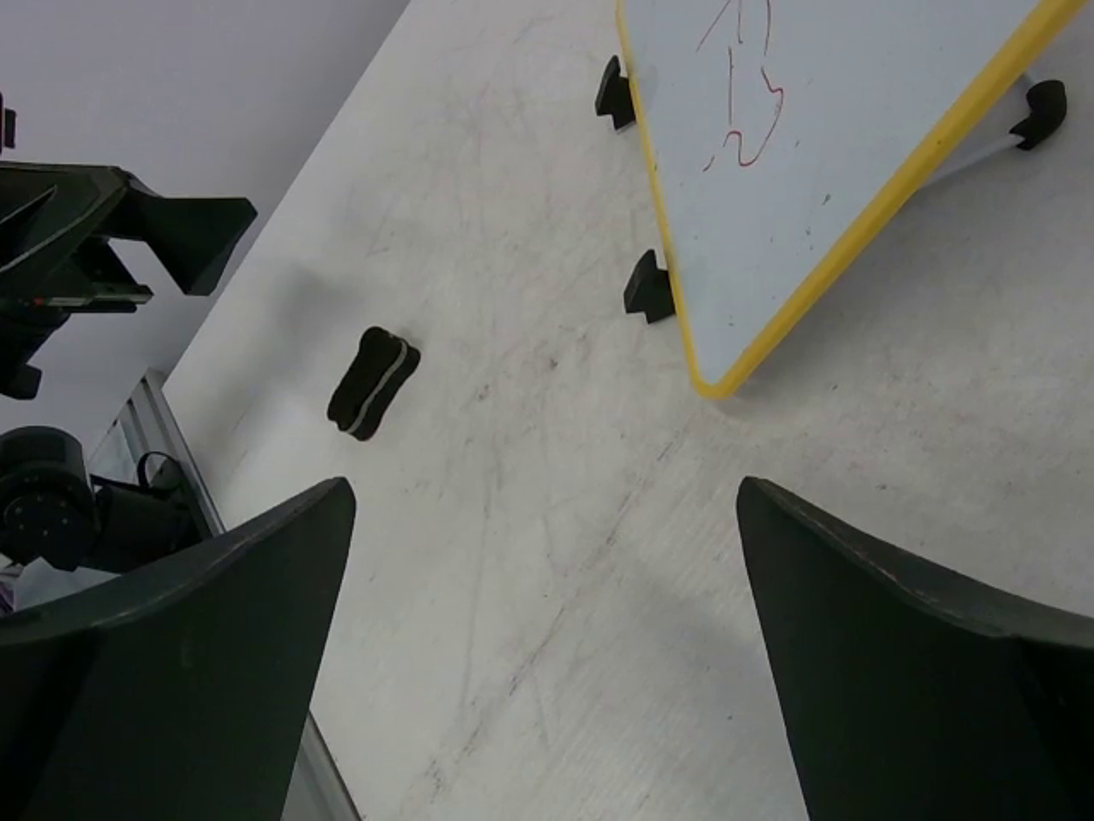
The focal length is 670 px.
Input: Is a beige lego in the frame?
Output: No
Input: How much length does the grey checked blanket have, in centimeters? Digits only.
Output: Not visible
